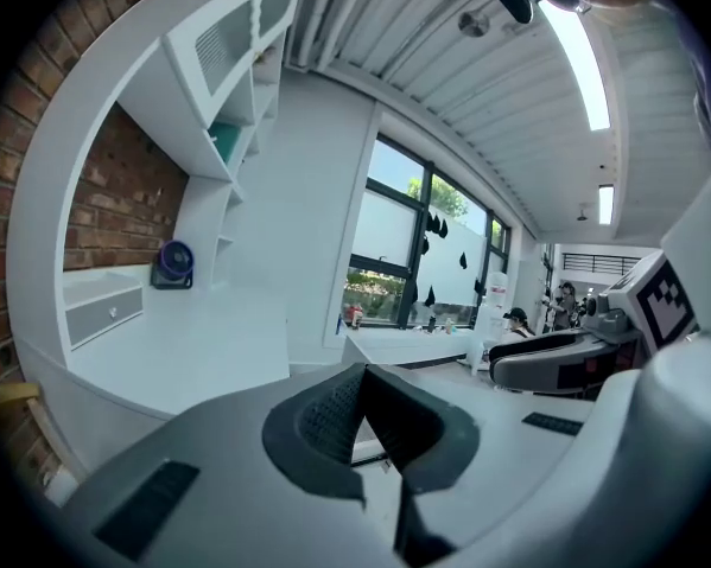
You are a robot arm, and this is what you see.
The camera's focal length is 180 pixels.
* **depth reading for pixel x=444, y=330:** 2.30 m
* **z offset pixel x=270, y=147 from pixel x=243, y=381:** 0.73 m
* **greater camera distance (pixel x=249, y=197, pixel x=408, y=114):** Pixel x=408, y=114
* **pixel x=388, y=353 camera range:** 1.74 m
* **pixel x=259, y=337 distance from lens:** 0.41 m
* **d(pixel x=259, y=337, pixel x=270, y=147):** 1.26 m
* **spatial distance pixel x=408, y=114 to pixel x=444, y=330:** 2.68 m
* **estimated 3D distance, pixel x=388, y=353 to pixel x=243, y=381:** 1.68 m
